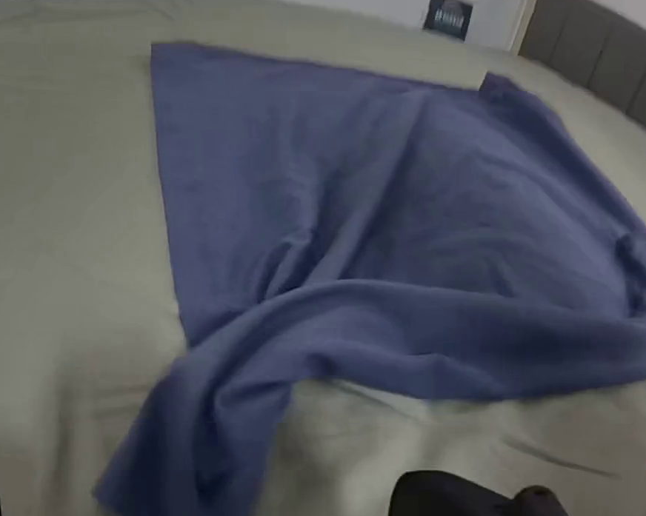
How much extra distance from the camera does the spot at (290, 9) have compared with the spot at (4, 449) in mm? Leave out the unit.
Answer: 733
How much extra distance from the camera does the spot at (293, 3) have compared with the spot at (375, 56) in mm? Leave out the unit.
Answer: 316
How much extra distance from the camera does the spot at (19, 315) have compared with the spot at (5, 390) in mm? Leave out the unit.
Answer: 25
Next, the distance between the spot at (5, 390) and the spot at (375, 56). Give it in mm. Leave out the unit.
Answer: 664
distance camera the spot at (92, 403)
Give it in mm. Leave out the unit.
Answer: 140
